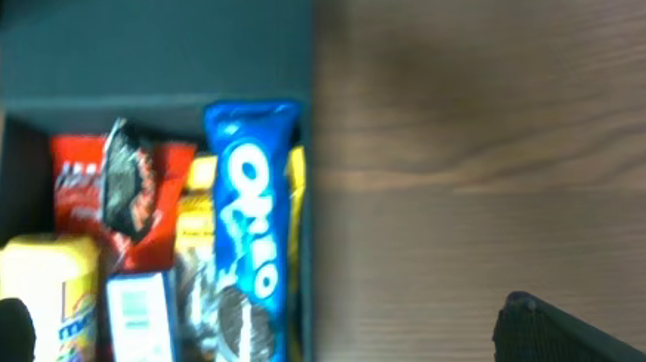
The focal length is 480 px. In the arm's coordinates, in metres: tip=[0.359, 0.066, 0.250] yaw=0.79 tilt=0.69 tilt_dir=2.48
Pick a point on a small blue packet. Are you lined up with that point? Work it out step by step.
Small blue packet: pixel (250, 127)
Spot straight below the gripper: (293, 299)
Gap right in the image ≈ -0.022 m
Gap up in the image ≈ 0.096 m
Image right, in the arm's axes = (cos(yaw), sin(yaw)) = (cos(0.79), sin(0.79)) = (0.704, 0.710)
Image up, in the arm's axes = (-sin(yaw), cos(yaw)) = (-0.710, 0.704)
Move = gap right × image right + gap up × image up = -0.022 × (0.704, 0.710) + 0.096 × (-0.710, 0.704) = (-0.084, 0.052) m
Goal = tip + move = (0.359, 0.066) + (-0.084, 0.052) = (0.275, 0.118) m
Distance to move = √((-0.084)² + 0.052²) = 0.099 m
Lined up (within 0.02 m)? 0.099 ≥ 0.02, so no
